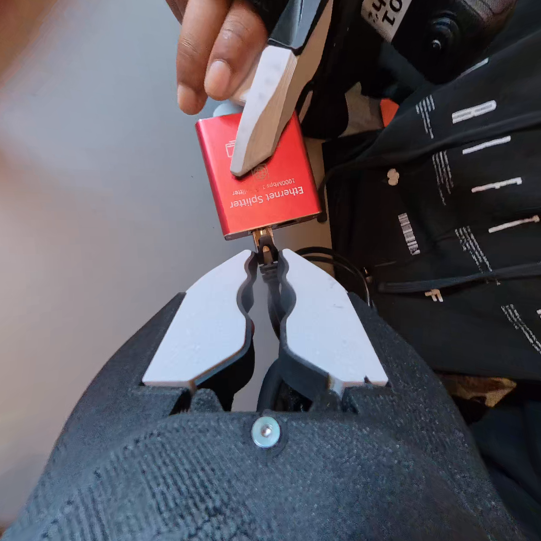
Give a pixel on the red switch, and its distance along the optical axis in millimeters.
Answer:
(269,200), 127 millimeters

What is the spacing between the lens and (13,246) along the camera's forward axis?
15.5 centimetres

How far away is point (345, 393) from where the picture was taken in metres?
0.063

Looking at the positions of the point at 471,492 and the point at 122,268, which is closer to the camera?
the point at 471,492

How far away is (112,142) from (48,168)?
0.162 ft

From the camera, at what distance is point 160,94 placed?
21.5cm

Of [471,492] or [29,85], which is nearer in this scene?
[471,492]

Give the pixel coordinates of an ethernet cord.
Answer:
(265, 246)

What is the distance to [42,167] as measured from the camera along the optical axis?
166 mm

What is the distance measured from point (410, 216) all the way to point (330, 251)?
94 millimetres

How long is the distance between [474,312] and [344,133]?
0.975 feet

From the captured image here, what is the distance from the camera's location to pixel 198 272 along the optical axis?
21.9 centimetres

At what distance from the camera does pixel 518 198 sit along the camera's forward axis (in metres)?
0.216

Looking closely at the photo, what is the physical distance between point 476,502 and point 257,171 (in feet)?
0.438

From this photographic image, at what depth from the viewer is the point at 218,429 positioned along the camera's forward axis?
0.050m

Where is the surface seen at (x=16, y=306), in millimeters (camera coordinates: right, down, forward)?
(-165, 23, 153)

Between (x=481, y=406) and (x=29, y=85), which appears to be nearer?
(x=29, y=85)

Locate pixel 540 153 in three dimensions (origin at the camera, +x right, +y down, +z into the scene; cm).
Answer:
(23.2, -10.0, 20.8)

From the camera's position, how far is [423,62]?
156 millimetres
